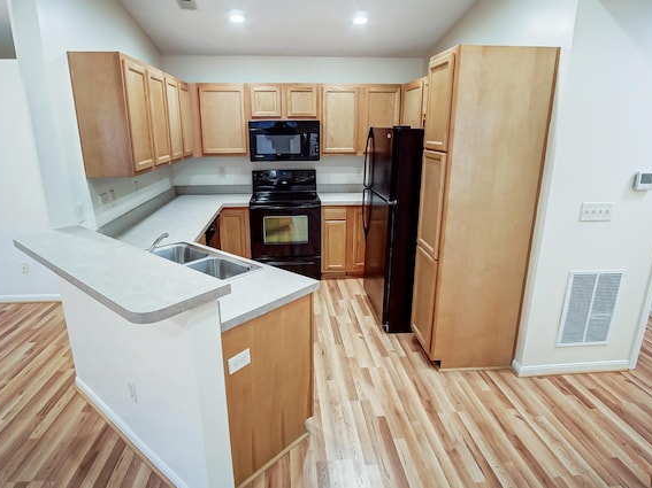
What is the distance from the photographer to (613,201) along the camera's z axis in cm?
239

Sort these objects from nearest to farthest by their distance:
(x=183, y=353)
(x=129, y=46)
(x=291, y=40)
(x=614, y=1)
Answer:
(x=183, y=353) → (x=614, y=1) → (x=129, y=46) → (x=291, y=40)

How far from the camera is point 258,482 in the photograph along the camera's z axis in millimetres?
1786

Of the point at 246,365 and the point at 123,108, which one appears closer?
the point at 246,365

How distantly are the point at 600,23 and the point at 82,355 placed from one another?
3.50m

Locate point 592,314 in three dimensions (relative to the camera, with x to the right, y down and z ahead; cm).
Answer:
(179, 47, 259)

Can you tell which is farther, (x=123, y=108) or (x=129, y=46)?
(x=129, y=46)

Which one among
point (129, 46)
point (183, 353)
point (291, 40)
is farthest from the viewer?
point (291, 40)

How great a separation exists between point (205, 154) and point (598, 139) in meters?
3.53

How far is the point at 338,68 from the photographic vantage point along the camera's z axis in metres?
4.36

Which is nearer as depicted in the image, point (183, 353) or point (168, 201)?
point (183, 353)

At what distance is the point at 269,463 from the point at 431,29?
3.90 m

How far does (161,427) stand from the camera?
173 cm

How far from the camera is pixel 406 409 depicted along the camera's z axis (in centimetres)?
230

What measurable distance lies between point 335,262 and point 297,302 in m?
2.54

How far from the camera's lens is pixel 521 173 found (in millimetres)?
2359

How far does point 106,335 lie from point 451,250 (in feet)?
6.75

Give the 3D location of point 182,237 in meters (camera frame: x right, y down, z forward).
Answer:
(-1.04, -0.05, 2.71)

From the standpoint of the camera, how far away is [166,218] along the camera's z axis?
334 cm

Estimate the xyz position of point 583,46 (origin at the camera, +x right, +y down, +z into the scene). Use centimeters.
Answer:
(141, -108, 211)

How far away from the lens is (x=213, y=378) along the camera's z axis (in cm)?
143

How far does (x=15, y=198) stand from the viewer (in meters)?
3.24

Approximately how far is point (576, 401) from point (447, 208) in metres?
1.45
